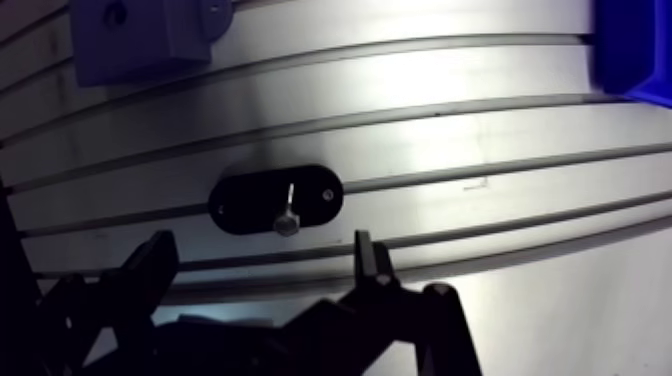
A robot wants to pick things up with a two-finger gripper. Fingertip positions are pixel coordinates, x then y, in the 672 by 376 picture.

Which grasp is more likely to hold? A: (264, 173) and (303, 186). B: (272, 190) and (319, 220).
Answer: B

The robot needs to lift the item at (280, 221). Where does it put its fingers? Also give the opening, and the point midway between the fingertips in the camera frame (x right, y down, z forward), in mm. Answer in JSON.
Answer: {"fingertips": [[268, 200], [317, 221]], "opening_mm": 38, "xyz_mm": [-28, 9, 272]}

